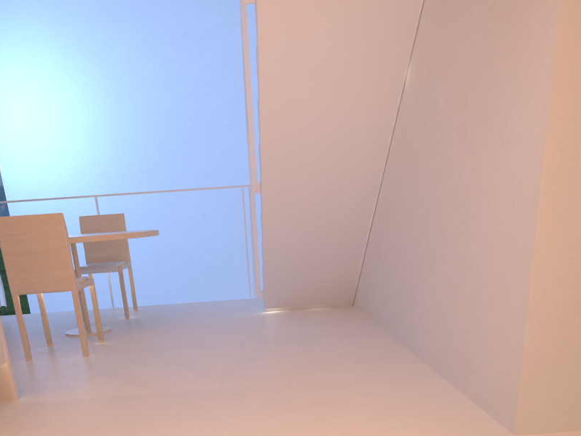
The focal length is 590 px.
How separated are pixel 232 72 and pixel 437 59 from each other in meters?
7.70

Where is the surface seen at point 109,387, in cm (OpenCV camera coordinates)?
(-44, 39, 141)

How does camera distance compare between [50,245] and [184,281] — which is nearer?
[50,245]

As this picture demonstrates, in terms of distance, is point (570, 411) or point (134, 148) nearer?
point (570, 411)

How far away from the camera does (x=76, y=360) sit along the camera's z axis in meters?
1.74

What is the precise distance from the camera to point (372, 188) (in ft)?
6.60

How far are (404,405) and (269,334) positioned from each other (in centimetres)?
88

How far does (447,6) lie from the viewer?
56.4 inches

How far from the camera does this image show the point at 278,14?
5.17 feet

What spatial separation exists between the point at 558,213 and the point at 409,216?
2.36 ft

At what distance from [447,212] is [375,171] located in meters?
0.61

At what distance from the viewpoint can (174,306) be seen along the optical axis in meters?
2.81

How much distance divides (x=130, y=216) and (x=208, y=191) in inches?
45.1

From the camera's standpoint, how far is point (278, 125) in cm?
180

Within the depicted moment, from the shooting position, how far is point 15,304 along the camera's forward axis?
5.82 ft

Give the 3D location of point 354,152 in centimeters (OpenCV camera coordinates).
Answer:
(18, -17, 190)

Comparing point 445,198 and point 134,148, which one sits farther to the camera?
point 134,148

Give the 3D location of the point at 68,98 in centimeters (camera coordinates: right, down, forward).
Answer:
(-288, -143, 881)

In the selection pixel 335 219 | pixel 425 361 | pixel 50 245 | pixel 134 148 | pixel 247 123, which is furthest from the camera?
pixel 134 148

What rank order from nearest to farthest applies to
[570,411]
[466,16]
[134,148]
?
[570,411]
[466,16]
[134,148]

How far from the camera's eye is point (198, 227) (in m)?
8.94

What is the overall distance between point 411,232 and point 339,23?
0.48m

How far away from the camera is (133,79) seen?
8882 mm
